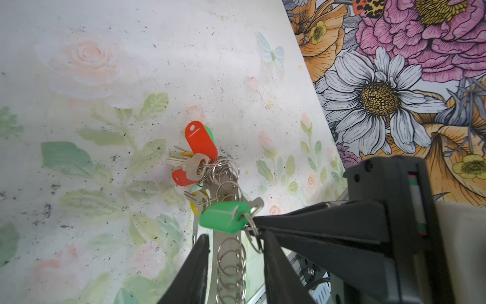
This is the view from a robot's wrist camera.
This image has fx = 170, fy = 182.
* **distance from fingertips to the green-tagged key @ (218, 223):** 0.027 meters.
* **end effector tip to the red-tagged key @ (179, 177) distance:** 0.165 meters.
